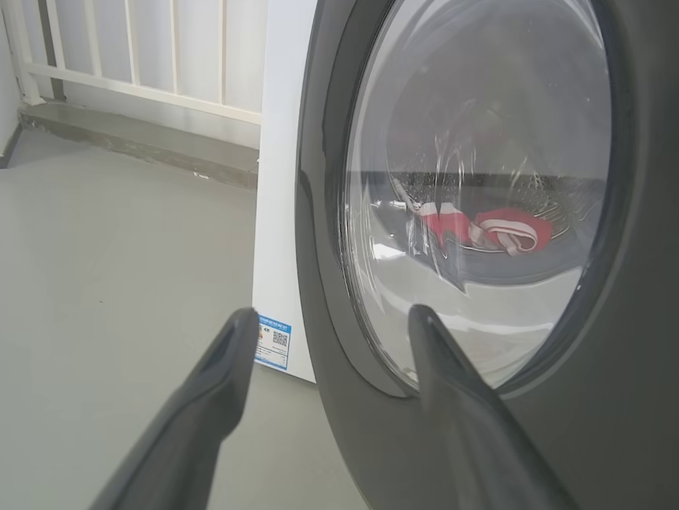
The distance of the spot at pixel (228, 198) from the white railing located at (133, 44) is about 521 mm.
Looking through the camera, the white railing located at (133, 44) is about 1093 mm away.
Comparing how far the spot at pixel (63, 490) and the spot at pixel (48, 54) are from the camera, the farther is the spot at pixel (48, 54).
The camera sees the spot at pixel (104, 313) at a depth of 777 mm.
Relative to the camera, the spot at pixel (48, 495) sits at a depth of 482 mm.
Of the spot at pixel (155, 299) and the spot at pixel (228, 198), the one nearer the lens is the spot at pixel (155, 299).
